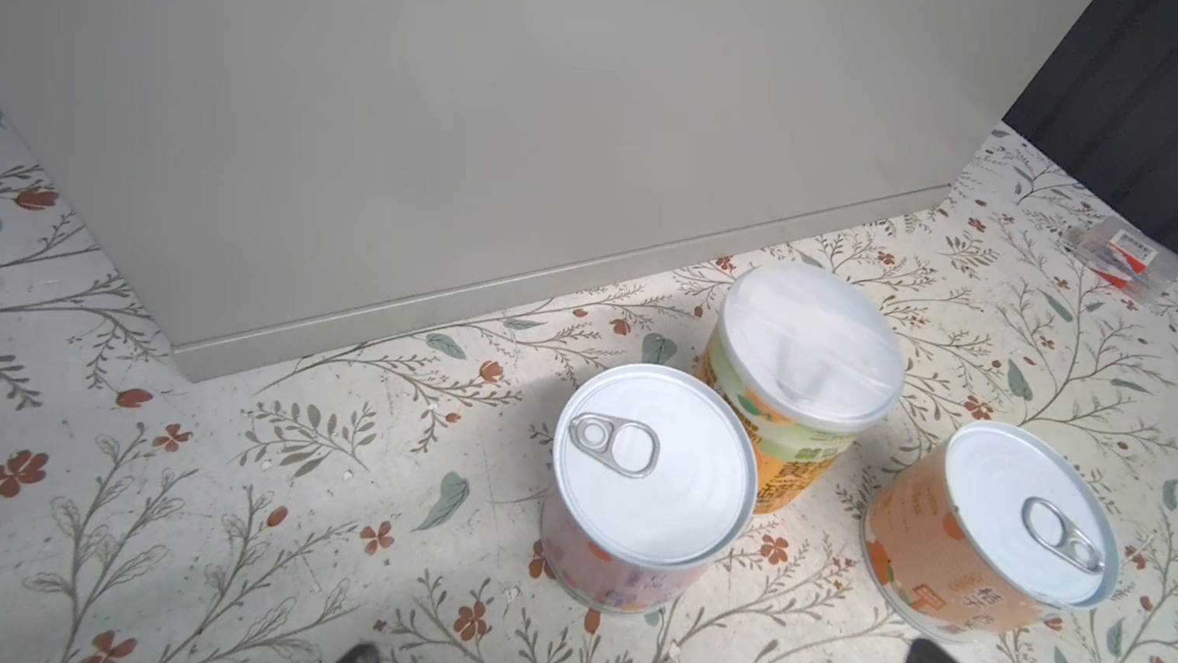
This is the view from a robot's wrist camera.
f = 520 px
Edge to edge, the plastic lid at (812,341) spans seven centimetres.
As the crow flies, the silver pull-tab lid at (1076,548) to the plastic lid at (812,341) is thirteen centimetres.
